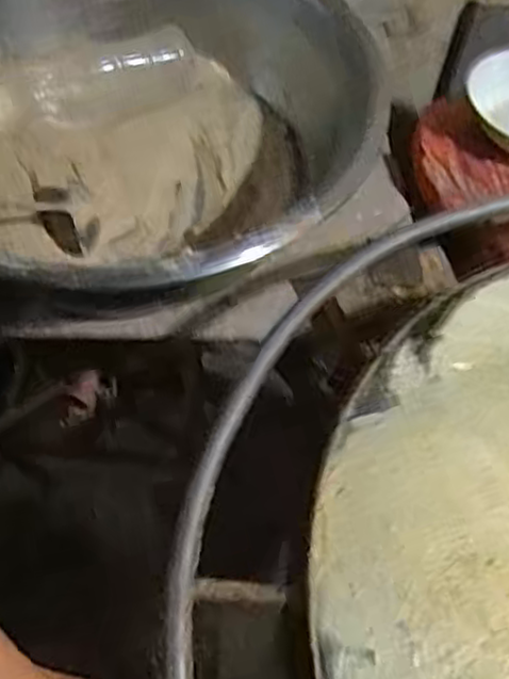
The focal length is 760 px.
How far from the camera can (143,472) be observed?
1.414m

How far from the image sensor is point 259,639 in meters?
1.272

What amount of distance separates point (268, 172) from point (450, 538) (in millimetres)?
588

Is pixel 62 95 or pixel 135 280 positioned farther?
pixel 62 95

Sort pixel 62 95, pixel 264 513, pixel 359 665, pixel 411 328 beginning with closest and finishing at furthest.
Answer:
pixel 359 665 < pixel 411 328 < pixel 62 95 < pixel 264 513

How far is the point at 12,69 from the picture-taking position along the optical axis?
3.327 ft

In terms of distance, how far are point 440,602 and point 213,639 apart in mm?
865

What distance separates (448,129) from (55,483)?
92.8 centimetres

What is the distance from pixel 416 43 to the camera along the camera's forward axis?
3.880 ft

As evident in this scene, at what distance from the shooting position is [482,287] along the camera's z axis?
641 mm

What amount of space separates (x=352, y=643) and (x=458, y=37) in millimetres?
985

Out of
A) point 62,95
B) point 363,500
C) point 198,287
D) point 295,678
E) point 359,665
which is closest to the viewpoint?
point 359,665

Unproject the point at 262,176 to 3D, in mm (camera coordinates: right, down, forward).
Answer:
(10, -217, 999)

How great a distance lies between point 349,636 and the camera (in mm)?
502

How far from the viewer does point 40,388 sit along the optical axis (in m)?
1.351

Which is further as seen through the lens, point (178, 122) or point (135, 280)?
point (178, 122)

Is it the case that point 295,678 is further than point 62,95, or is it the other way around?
point 295,678

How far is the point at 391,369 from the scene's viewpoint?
607mm

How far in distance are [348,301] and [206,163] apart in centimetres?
30.6

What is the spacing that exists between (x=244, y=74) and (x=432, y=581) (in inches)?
31.72

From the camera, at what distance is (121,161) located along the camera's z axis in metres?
0.994

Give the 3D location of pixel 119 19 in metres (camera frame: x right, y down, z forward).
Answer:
(-0.195, -0.463, 1.055)

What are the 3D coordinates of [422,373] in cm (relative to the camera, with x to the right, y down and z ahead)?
(13.0, 2.5, 61.1)
